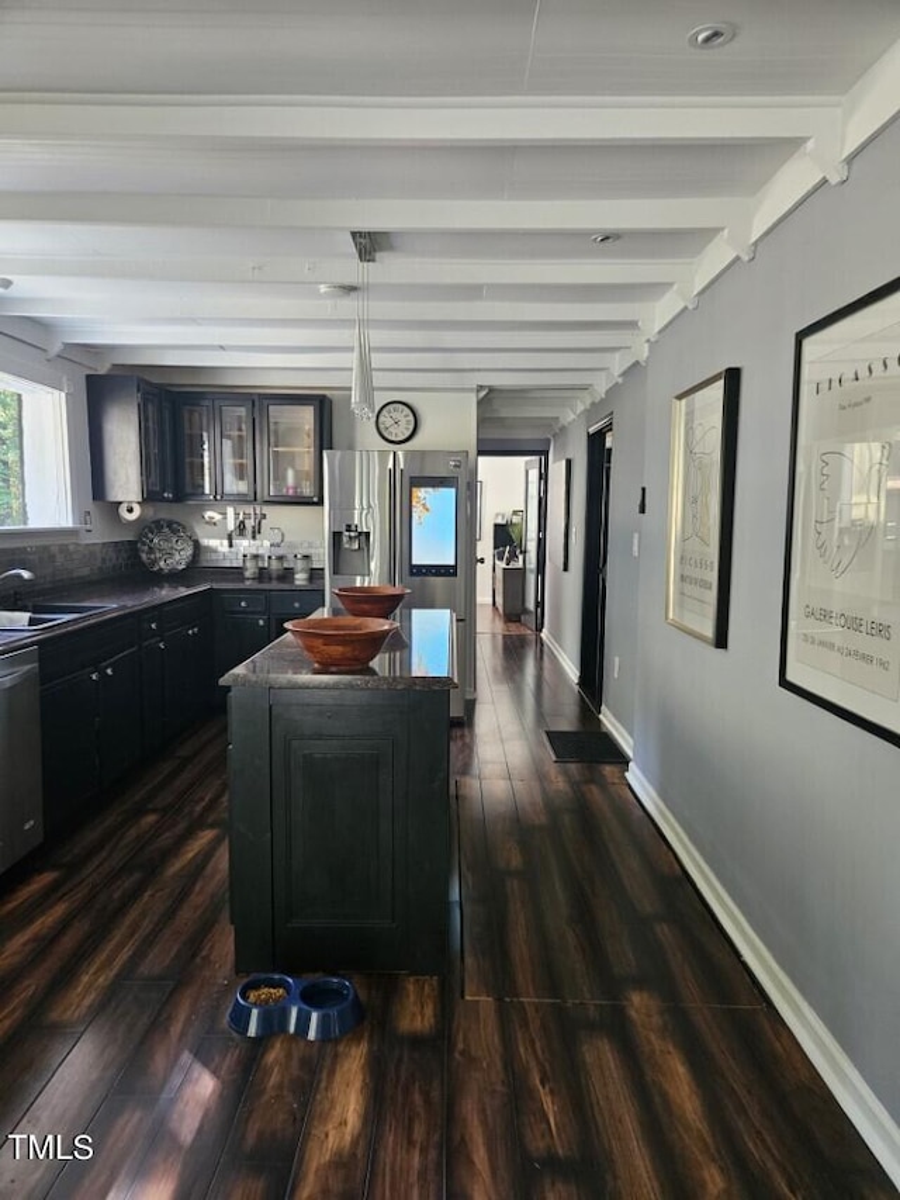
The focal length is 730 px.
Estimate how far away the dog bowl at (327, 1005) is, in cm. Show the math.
Opposite edges: (294, 1009), (362, 1009)
True size: about 19.0 cm
Size in the image = 362 - 294 = 68 px
Depth = focal length * true size / size in the image = 730 * 19.0 / 68 = 204.0 cm
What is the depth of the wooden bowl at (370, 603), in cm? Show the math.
Opposite edges: (333, 592), (407, 592)
True size: about 30.0 cm
Size in the image = 407 - 333 = 74 px
Depth = focal length * true size / size in the image = 730 * 30.0 / 74 = 295.9 cm
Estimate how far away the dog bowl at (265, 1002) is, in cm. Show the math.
Opposite edges: (229, 1005), (292, 1005)
True size: about 17.2 cm
Size in the image = 292 - 229 = 63 px
Depth = focal length * true size / size in the image = 730 * 17.2 / 63 = 199.3 cm
